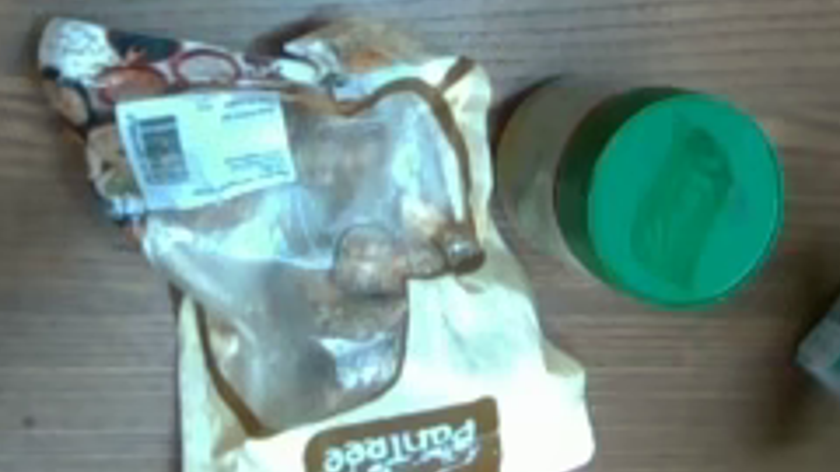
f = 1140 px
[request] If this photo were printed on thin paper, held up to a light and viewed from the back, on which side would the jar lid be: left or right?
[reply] Left.
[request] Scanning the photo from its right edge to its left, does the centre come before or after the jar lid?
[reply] After.
